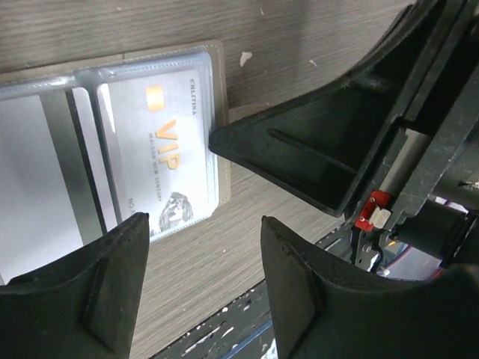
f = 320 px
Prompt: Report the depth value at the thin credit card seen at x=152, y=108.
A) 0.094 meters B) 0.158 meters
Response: B)

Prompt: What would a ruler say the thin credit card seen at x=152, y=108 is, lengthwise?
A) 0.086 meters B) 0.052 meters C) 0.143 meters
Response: A)

